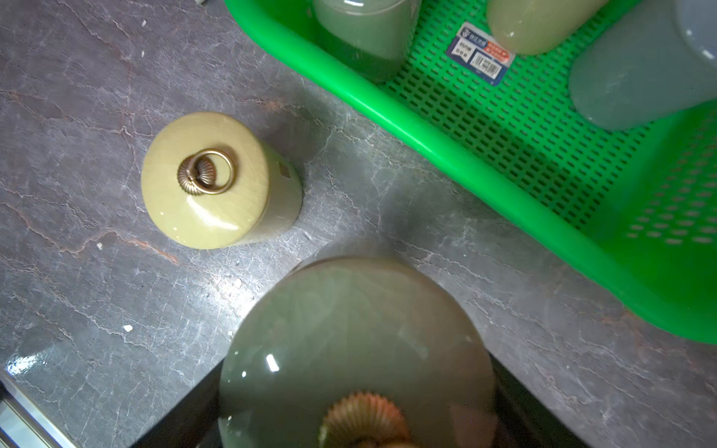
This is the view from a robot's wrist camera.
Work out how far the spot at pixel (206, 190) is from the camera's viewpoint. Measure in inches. Around 5.5 in.
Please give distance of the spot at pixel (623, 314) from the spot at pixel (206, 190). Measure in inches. Somewhere around 13.3 in.
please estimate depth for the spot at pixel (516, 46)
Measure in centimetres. Roughly 21.7 cm from the viewpoint.
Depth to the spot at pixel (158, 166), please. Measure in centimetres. About 14.8 cm.
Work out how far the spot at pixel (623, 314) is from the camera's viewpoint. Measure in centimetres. It's 21.8 cm away.
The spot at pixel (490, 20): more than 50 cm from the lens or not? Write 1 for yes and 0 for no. 0
